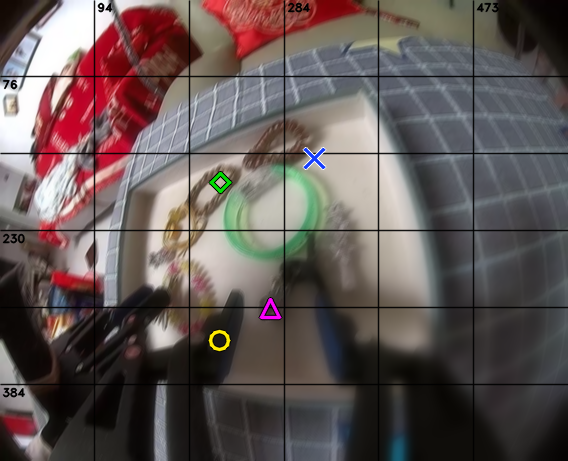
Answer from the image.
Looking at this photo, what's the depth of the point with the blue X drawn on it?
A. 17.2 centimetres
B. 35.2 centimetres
A
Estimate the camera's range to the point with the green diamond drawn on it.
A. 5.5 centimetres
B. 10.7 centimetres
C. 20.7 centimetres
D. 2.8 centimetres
C
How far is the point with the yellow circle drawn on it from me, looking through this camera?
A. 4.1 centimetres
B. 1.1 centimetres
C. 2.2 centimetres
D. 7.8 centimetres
D
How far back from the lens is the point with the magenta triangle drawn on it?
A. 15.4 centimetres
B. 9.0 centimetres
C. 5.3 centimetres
A
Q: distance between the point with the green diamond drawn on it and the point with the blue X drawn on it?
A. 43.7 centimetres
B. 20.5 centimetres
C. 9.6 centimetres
C
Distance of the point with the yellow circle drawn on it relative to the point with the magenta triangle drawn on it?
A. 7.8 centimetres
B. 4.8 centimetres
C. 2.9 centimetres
A
